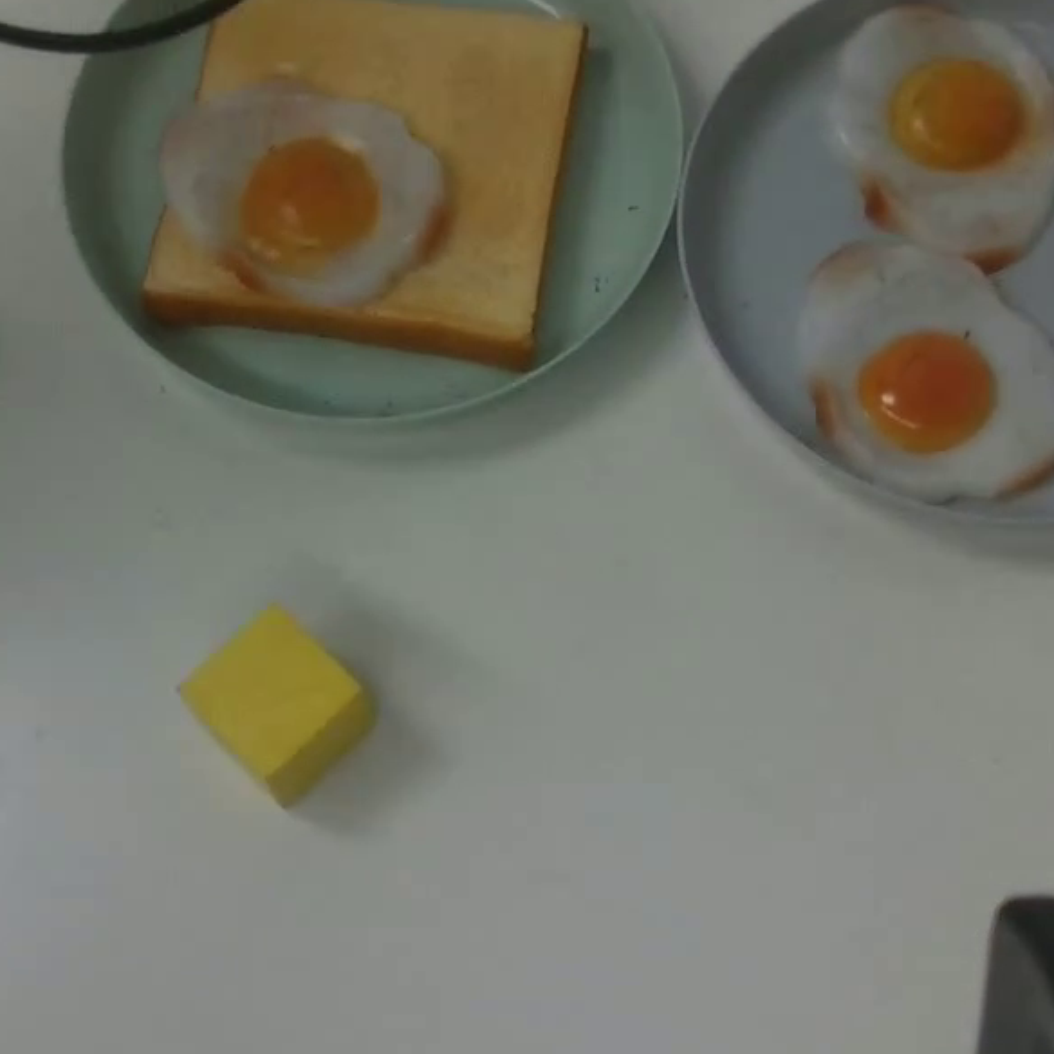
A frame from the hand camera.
Question: Picture a shutter sliding down over the image from the top. Which gets covered first: the yellow block at [271, 692] or the egg at [304, 177]?
Answer: The egg

Question: Does a leftward nudge carry the yellow block at [271, 692] toward the centre or away from the centre of the image?
Answer: Away from the centre

Question: Compared with the yellow block at [271, 692], does the egg at [304, 177] have more room between it and the photo's top edge?
Answer: No

